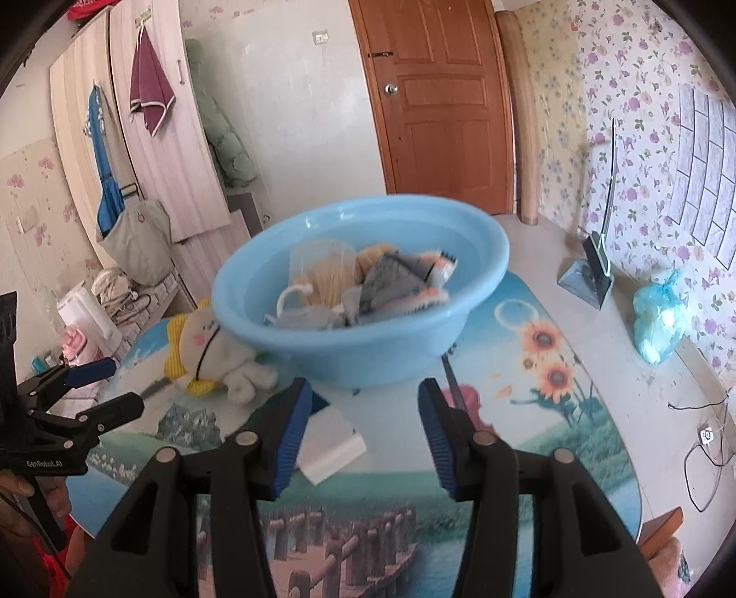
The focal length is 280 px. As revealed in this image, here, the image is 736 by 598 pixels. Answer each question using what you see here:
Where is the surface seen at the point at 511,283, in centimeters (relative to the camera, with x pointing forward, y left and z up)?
(30.0, -17.4, 3.1)

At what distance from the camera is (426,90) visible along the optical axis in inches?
47.28

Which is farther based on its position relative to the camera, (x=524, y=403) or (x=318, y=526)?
(x=524, y=403)

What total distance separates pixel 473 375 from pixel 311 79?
1600 millimetres

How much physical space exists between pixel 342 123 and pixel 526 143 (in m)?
1.10

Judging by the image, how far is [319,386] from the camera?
23.4 centimetres

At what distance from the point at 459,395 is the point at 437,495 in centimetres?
8.1

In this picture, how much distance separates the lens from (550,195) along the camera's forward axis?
4.406 ft

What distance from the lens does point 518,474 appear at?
5.9cm

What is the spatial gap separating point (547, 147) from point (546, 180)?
0.21m

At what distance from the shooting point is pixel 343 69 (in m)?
1.09

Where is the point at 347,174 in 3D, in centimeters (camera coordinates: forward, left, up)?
(148.2, 9.3, 77.9)

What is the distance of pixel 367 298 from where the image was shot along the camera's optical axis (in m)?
0.16

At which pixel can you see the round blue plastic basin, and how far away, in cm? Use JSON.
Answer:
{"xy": [386, 340], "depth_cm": 13.7}

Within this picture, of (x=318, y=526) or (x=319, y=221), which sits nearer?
(x=318, y=526)

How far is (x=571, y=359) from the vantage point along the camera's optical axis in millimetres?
199

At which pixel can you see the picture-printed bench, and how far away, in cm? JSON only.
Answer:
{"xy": [528, 414], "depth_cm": 17.4}

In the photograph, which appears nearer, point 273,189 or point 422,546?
point 422,546

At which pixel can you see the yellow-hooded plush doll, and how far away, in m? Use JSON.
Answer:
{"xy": [207, 349], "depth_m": 0.221}

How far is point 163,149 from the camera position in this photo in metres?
0.65
